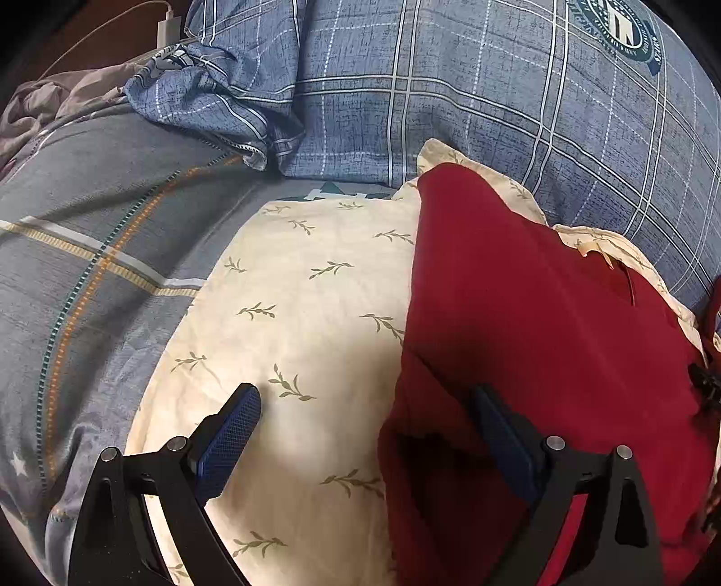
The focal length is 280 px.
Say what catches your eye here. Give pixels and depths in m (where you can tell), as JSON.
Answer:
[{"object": "blue plaid pillow", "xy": [495, 90], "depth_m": 0.174}, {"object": "round emblem", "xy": [618, 32]}, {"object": "cream leaf-print cloth", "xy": [293, 315], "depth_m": 0.143}, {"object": "dark red garment", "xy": [549, 325]}, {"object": "grey striped bedsheet", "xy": [90, 235]}]

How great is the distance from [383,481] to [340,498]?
19 millimetres

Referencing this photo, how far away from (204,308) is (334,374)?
9.6cm

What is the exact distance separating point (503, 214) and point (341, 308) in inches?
3.84

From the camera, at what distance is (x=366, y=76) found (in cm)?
19.4

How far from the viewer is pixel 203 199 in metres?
0.19

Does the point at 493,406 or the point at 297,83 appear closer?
the point at 493,406

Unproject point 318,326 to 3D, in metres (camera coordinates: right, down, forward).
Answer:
(-0.023, 0.009, 0.139)

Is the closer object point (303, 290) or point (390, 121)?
point (303, 290)

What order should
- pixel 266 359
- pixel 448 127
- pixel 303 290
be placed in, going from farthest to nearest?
pixel 448 127, pixel 303 290, pixel 266 359

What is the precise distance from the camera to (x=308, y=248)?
176 mm

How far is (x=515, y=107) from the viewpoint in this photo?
0.579 ft

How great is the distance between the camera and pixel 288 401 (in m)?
0.12

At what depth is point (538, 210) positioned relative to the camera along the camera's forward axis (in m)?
0.22

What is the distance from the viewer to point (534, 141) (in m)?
0.19

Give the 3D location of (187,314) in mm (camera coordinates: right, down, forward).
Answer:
(-114, 4, 153)

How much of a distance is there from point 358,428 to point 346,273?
0.09 m

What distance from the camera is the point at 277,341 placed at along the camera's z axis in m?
0.13
